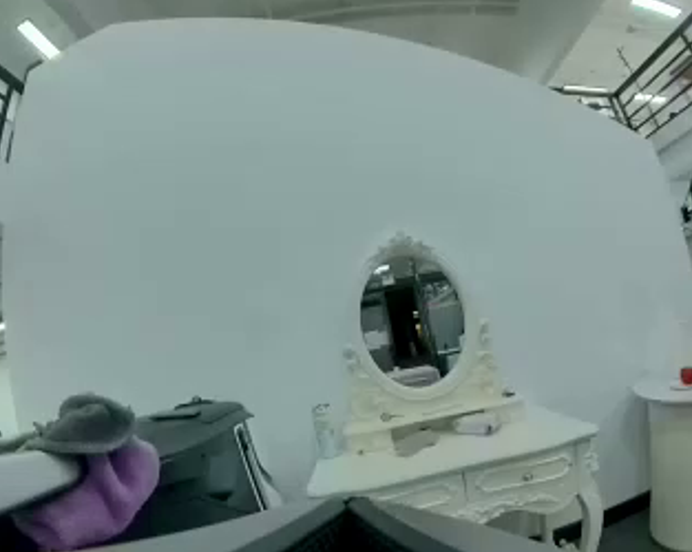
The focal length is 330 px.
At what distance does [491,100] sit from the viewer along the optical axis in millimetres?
1604

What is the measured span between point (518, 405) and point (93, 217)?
2.09 m

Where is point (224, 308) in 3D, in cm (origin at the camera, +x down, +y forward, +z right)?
(12.3, 134.0, -50.5)

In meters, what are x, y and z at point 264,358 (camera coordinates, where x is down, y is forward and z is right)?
(0.327, 1.293, -0.333)

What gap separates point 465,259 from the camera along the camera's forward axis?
140.8 cm

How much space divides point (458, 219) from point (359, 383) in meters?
0.83

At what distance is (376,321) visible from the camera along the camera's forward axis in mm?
1407

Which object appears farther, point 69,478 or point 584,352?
point 584,352

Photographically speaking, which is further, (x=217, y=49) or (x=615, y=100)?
(x=615, y=100)

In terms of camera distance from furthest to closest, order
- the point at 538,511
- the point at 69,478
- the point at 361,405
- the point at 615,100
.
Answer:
the point at 615,100 > the point at 361,405 > the point at 538,511 > the point at 69,478

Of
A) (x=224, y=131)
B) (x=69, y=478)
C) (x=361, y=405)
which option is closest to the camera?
(x=69, y=478)

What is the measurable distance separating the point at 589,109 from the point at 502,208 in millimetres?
956

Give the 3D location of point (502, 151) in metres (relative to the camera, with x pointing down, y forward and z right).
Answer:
(-0.626, 1.532, 0.748)

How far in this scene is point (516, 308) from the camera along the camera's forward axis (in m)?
1.36

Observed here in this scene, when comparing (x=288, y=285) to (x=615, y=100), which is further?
(x=615, y=100)

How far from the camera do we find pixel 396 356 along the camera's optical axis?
1.38 metres

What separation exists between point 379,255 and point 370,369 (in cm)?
47.9

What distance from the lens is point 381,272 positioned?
1437 mm

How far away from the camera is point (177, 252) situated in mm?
1389

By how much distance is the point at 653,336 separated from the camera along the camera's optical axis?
1331 mm

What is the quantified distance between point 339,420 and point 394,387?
0.869 feet

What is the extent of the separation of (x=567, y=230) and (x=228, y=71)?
184.3 centimetres

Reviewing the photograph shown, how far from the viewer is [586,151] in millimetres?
1550
